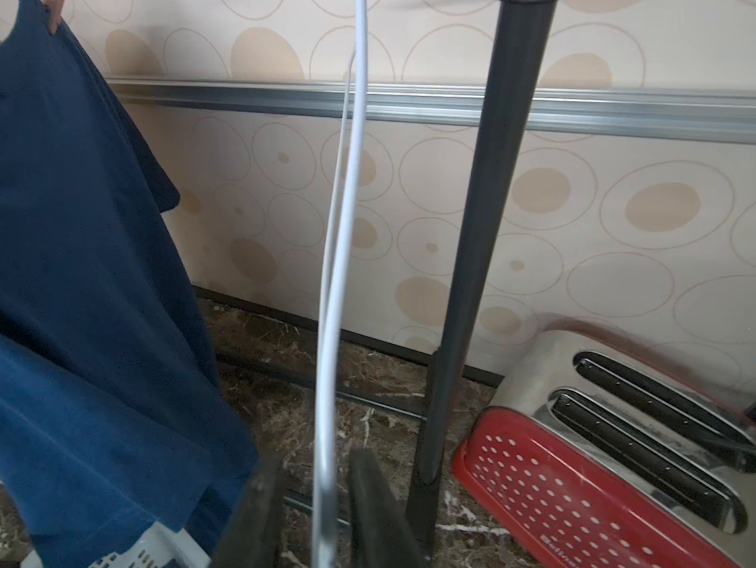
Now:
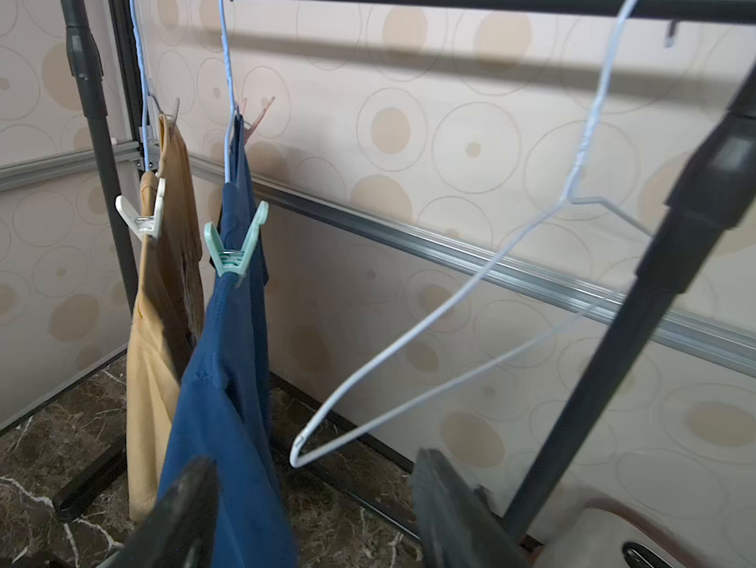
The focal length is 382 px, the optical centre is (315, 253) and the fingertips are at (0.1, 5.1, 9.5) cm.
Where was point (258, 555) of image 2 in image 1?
[137, 483]
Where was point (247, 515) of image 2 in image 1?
[102, 447]
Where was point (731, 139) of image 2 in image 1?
out of view
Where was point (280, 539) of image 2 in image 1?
[159, 460]
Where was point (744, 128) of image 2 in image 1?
out of view
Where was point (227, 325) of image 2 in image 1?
out of view
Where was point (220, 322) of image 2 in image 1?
out of view
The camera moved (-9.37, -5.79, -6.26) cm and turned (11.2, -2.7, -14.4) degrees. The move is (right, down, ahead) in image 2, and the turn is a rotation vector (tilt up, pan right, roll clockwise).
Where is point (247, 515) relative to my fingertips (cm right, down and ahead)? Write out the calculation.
Same point in image 1: (102, 447)
Lens distortion: small
Corrected for the turn = (102, 447) rotated by (-11.2, 2.7, 14.4) degrees = (48, 478)
Disparity in x = 48 - 247 = -199 px
Pixels from centre = 48 - 315 = -267 px
Depth = (focal length * move right - pixels from centre * move ahead) / disparity = (382 * (-9.37) - (-267) * (-6.26)) / (-199) = (-3579.34 - 1671.42) / (-199) = -5250.76 / (-199) = 26.4 cm
Right of the camera ~ -4.7 cm
Down from the camera ~ 16.9 cm
From the fingertips = (right, down, depth) - fingertips = (-4.7, 16.9, 26.4) - (0.1, 5.1, 9.5) = (-4.8, 11.8, 16.9) cm
Would closing now pinch that exact spot? no
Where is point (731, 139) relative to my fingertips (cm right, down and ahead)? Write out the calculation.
Same point in image 1: out of view, so can't triangulate
Depth by eye ~ 18.4 cm
Right of the camera ~ 20.1 cm
Down from the camera ~ -5.1 cm
From the fingertips = (right, down, depth) - fingertips = (20.1, -5.1, 18.4) - (0.1, 5.1, 9.5) = (20.0, -10.2, 8.9) cm
Would closing now pinch that exact spot? no
